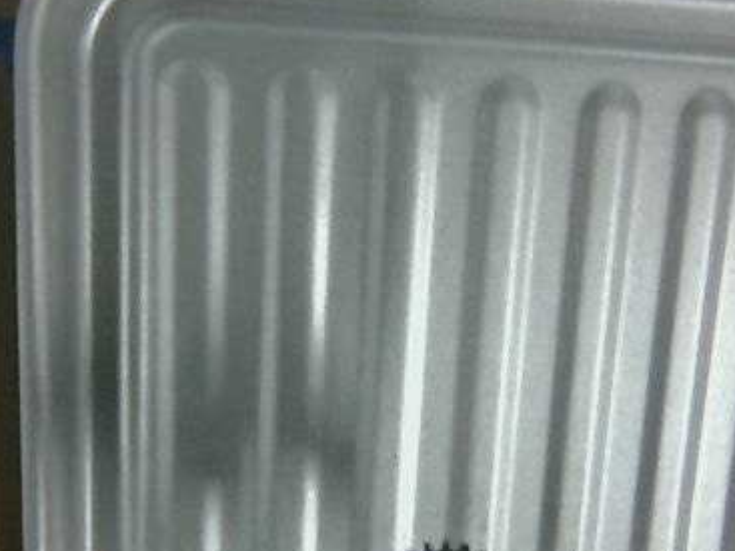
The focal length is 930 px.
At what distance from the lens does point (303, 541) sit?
7.62 inches

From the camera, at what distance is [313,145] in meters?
0.183

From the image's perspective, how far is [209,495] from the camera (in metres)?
0.191

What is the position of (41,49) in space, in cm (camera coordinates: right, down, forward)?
(-5.8, -4.0, 16.9)

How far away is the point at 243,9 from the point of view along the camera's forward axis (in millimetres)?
178

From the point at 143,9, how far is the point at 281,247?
0.051m

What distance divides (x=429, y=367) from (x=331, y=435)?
0.081 ft

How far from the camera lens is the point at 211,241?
0.184 m

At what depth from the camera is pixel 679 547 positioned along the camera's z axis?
0.200 meters

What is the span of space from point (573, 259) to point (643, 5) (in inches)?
2.01

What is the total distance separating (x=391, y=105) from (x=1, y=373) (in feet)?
0.308

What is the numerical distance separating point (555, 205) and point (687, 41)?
0.134 feet

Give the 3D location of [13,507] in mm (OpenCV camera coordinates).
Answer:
(-73, 48, 190)

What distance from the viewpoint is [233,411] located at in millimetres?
189

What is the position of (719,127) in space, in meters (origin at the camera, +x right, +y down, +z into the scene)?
(0.071, -0.030, 0.188)

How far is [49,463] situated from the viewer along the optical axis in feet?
0.612

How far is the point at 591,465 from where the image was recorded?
19.6cm
